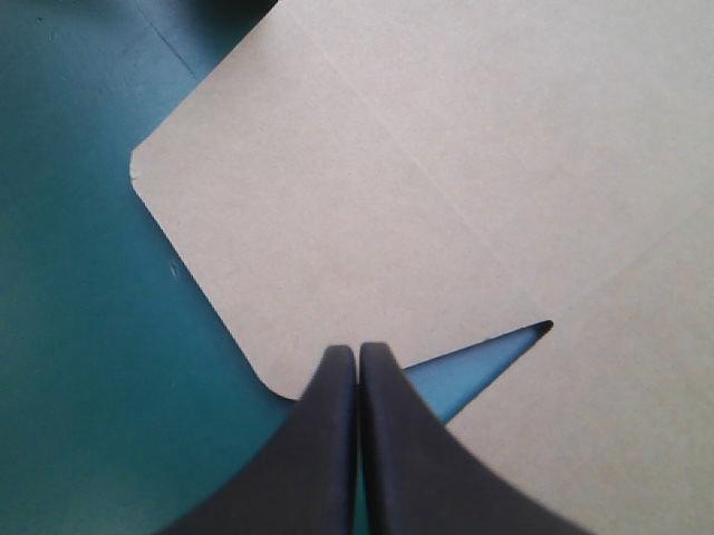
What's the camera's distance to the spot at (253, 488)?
That's 67 millimeters.
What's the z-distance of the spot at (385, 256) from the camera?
It's about 216 millimeters away.
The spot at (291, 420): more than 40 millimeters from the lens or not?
Yes
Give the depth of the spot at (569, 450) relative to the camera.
The camera is 195 millimeters from the spot at (569, 450).
